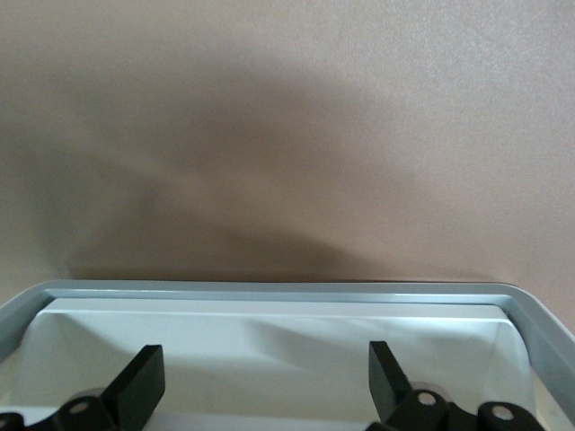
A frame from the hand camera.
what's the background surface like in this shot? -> a plain beige-brown surface
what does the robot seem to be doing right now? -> it's hard to tell, since the gripper isn't holding anything and is just near a white panel with a grey rim.
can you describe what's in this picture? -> two black gripper fingers are in front of a glossy white panel with a rounded grey rim, and a soft shadow falls on the plain tan surface beyond it.
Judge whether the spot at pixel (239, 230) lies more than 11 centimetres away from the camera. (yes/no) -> yes
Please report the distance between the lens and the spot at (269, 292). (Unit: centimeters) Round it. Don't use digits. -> nineteen centimetres
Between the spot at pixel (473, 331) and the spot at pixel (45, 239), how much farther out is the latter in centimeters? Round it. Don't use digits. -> four centimetres
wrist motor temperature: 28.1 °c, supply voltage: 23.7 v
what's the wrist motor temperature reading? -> 28.1 °c
